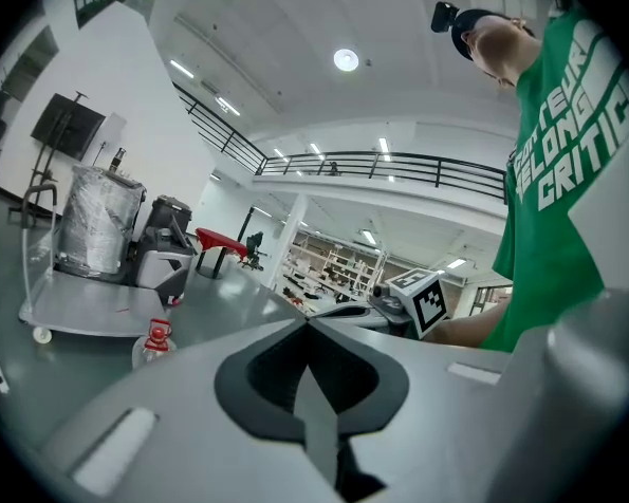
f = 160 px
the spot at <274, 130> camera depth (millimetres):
5337
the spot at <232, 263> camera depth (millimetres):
4300
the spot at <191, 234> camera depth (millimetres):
4667
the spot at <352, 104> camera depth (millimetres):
3448
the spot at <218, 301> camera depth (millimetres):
2011
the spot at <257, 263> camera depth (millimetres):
6155
